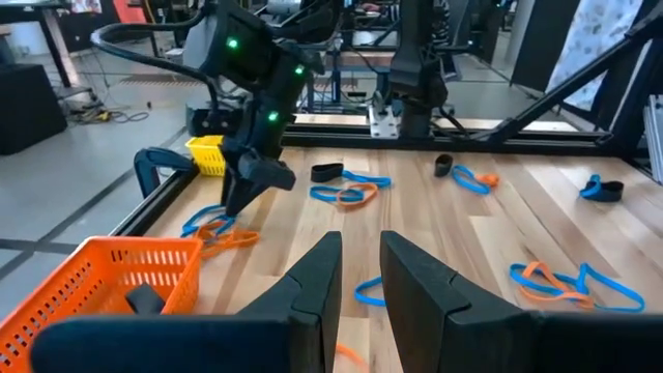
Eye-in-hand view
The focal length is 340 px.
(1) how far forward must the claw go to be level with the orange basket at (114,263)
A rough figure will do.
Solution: Estimated 0.18 meters.
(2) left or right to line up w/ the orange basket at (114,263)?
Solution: Left!
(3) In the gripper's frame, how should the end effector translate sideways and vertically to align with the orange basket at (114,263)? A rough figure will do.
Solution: Shift 0.22 meters to the left and 0.12 meters down.
